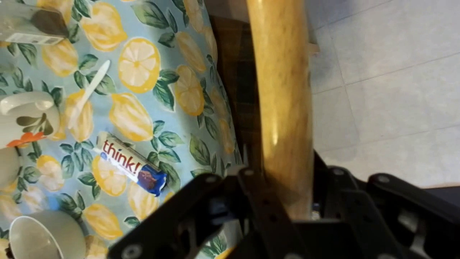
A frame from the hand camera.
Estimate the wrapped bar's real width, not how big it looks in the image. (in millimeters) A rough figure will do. 37mm
